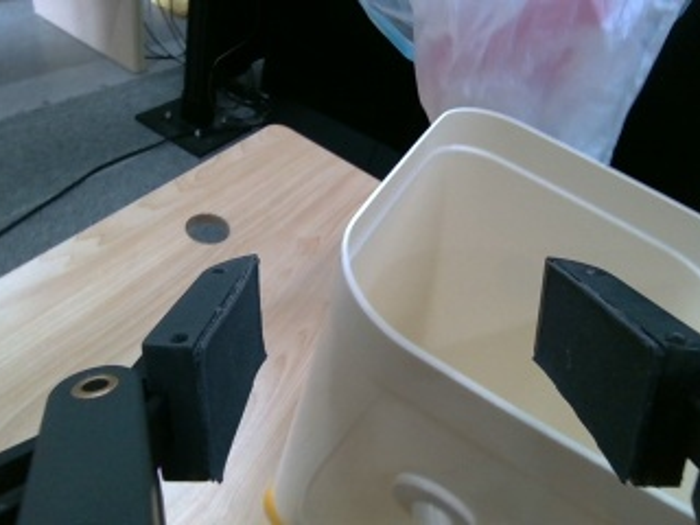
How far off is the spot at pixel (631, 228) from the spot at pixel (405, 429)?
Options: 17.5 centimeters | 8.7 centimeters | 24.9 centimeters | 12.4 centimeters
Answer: 17.5 centimeters
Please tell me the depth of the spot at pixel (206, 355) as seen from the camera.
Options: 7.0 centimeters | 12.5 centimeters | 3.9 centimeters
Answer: 7.0 centimeters
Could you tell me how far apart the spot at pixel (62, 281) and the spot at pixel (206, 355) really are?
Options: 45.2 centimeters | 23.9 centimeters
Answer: 45.2 centimeters
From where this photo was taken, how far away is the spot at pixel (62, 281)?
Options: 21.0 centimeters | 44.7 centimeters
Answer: 44.7 centimeters
